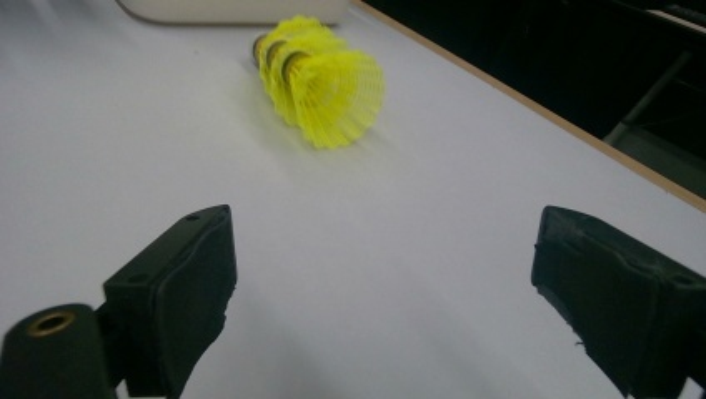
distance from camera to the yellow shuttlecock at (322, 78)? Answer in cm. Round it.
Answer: Roughly 24 cm
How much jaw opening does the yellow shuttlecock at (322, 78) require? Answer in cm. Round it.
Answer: Roughly 6 cm
